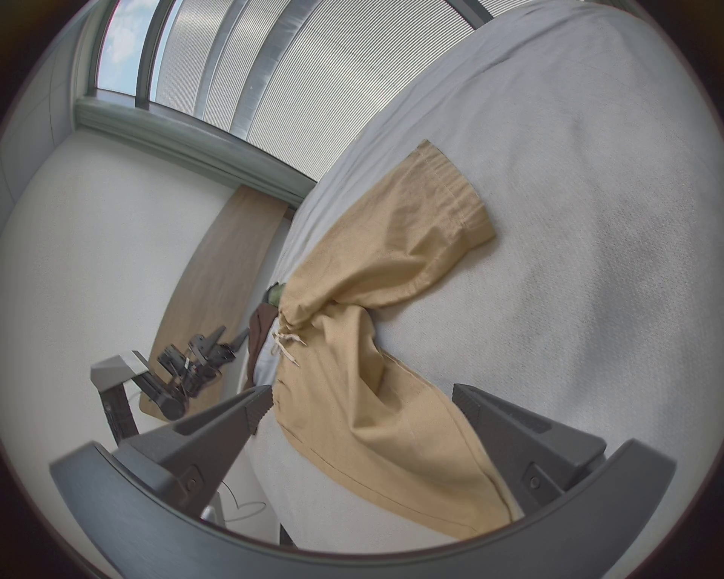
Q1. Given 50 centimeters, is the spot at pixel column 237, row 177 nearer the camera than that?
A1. No

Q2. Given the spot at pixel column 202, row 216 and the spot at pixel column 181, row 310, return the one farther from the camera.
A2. The spot at pixel column 202, row 216

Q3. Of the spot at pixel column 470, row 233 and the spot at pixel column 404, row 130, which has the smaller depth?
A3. The spot at pixel column 470, row 233

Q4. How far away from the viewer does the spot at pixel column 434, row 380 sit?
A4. 13.3 centimeters

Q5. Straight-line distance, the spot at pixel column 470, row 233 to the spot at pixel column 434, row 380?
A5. 11.4 centimeters

